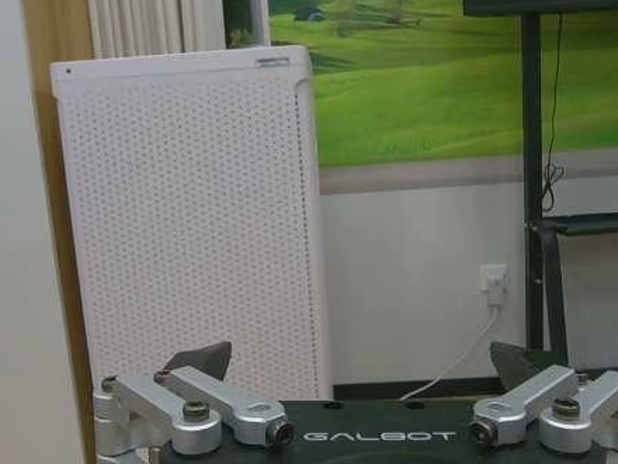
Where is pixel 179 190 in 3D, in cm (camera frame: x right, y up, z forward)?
(-28.4, 9.1, 123.0)

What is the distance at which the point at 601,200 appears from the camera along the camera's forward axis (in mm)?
1663

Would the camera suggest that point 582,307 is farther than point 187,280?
Yes

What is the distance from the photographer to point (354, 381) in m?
1.82

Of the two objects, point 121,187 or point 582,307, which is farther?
point 582,307

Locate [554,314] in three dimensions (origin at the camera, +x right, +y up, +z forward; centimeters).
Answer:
(65.0, -21.8, 143.4)

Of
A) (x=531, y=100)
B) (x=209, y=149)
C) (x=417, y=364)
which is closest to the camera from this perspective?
(x=209, y=149)

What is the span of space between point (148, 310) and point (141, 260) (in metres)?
0.12

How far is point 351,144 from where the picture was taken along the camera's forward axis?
169.4 cm

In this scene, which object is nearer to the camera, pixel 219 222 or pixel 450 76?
pixel 219 222

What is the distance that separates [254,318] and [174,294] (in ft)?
0.62

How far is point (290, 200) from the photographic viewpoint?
1214 millimetres

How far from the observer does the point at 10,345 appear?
1.35 metres

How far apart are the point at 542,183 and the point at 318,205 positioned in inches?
33.10

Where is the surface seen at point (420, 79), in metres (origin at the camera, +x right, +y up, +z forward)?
(0.338, 0.460, 1.647)

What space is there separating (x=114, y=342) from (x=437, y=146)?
3.470 feet

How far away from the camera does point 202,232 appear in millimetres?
1240

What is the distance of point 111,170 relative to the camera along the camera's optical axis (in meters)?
1.24

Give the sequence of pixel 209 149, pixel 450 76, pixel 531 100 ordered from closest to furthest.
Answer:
pixel 209 149 < pixel 531 100 < pixel 450 76

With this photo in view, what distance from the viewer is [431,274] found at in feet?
5.72

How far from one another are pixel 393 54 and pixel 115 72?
0.82 meters

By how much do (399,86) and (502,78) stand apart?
30.8cm

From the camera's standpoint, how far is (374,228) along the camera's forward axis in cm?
173.3
